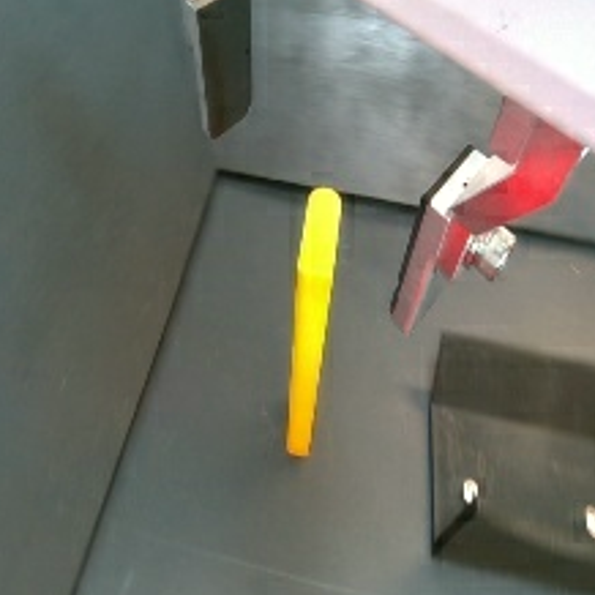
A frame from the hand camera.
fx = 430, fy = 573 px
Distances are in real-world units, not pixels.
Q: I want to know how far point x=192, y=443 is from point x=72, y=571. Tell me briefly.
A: The Euclidean distance from point x=192, y=443 to point x=72, y=571 measures 89 millimetres.
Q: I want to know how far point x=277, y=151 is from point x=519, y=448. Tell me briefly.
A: The Euclidean distance from point x=277, y=151 to point x=519, y=448 measures 271 millimetres.
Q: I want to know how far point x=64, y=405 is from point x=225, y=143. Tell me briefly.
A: The Euclidean distance from point x=64, y=405 to point x=225, y=143 measures 231 millimetres.
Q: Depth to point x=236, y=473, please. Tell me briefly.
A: Point x=236, y=473 has a depth from the camera of 288 millimetres.
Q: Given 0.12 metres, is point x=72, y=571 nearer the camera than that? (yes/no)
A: No
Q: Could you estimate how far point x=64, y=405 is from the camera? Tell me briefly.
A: Point x=64, y=405 has a depth from the camera of 259 millimetres.
